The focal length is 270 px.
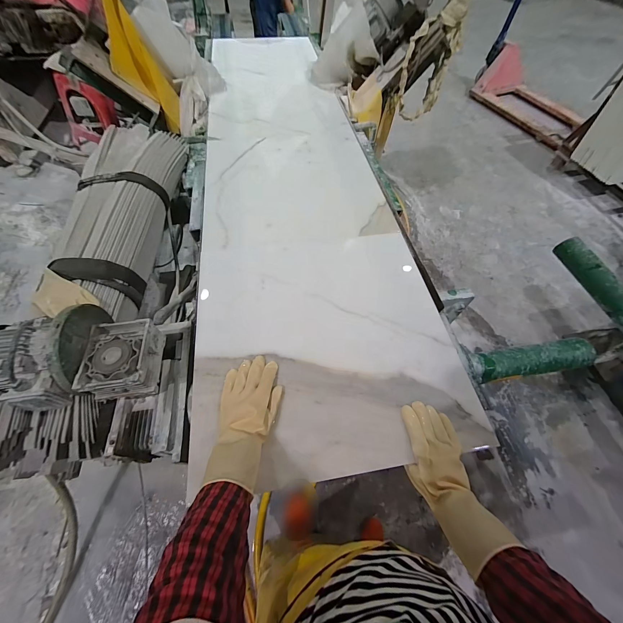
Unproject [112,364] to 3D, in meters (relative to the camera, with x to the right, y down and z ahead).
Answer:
(-0.398, 0.107, 0.545)

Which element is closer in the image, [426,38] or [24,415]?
[24,415]

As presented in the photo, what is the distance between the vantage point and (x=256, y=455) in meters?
0.459

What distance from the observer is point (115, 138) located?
3.591 ft

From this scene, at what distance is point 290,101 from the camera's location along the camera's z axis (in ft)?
4.187

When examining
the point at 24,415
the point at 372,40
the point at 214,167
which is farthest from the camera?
the point at 372,40

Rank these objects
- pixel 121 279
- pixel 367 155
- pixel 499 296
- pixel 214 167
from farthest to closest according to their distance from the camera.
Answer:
1. pixel 499 296
2. pixel 367 155
3. pixel 214 167
4. pixel 121 279

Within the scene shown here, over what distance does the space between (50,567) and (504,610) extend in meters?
1.443

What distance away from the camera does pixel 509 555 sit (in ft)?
1.159

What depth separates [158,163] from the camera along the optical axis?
103.9 centimetres

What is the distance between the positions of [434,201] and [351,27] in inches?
49.20

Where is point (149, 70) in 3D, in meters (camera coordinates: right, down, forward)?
(-0.681, -1.016, 1.148)

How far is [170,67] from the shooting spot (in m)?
1.176

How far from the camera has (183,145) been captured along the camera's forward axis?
114.9 centimetres

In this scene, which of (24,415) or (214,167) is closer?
(24,415)

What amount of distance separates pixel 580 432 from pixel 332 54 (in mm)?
2179

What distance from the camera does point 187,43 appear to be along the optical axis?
3.890ft

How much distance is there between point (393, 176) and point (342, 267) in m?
1.845

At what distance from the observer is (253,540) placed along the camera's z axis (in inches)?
40.62

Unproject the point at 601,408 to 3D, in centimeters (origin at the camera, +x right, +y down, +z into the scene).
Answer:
(144.1, 48.0, 135.0)

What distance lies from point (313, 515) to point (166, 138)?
1.654m

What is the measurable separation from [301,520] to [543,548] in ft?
3.131
